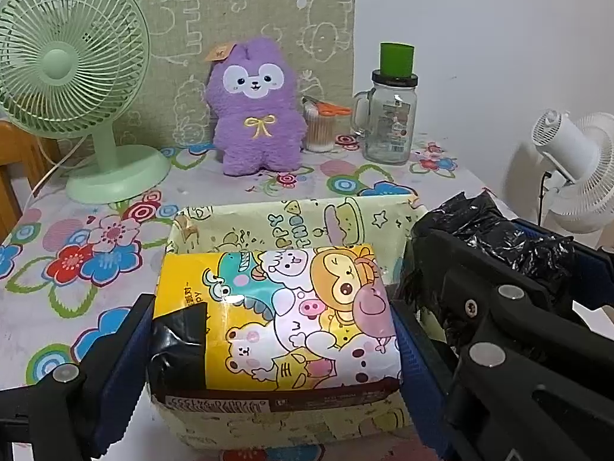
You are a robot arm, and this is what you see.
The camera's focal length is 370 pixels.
Q1. Were the yellow cartoon-printed tissue pack and the green desk fan swapped, would the camera then see the green desk fan to the right or left of the yellow cartoon-printed tissue pack?
A1. right

Q2. In the picture, if the green lid slid a little to the left, would the sideways gap between the green lid and the purple plush toy widen?
A2. no

Q3. To separate the green desk fan from the yellow cartoon-printed tissue pack by inserting the gripper between them, on which side of the yellow cartoon-printed tissue pack does it enter in the image, right or left?
A3. left

Q4. If the green lid were spun around to face directly toward the purple plush toy, which side of the picture would it be facing, right or left?
A4. left

Q5. If the yellow cartoon-printed tissue pack and the green lid were towed in a line straight toward the camera, would the yellow cartoon-printed tissue pack be in front?
A5. yes

